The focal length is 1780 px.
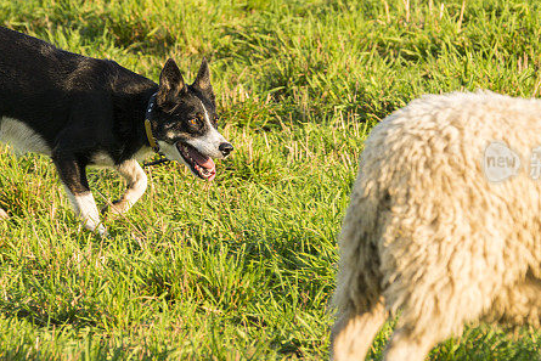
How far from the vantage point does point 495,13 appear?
12.4 meters

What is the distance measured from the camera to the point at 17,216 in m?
9.13

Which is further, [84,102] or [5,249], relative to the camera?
[84,102]

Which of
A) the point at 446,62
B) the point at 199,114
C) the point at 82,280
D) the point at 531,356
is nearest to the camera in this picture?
the point at 531,356

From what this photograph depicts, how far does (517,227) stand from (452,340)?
46.5 inches

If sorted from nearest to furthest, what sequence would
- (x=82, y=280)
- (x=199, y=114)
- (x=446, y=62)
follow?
(x=82, y=280) < (x=199, y=114) < (x=446, y=62)

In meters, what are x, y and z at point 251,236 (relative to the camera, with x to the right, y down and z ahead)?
(-0.09, 0.26, 8.28)

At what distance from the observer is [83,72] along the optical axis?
10000 millimetres

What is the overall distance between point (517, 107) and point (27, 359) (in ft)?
6.39

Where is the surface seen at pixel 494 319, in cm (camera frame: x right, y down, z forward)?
(68, 42, 539)

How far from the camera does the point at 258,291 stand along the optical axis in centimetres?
751

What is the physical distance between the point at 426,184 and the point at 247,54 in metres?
7.35

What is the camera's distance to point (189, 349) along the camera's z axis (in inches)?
254

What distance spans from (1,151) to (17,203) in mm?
930

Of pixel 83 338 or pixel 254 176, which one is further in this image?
pixel 254 176

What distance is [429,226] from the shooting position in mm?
5065

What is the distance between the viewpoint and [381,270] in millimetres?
5367

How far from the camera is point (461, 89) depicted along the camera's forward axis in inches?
405

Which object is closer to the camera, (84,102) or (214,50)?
(84,102)

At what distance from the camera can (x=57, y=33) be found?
12.5 meters

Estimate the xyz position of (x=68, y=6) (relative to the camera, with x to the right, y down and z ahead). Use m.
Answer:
(-1.49, -1.28, 13.16)

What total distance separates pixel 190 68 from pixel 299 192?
3324 mm

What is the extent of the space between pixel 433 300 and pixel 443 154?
430 millimetres
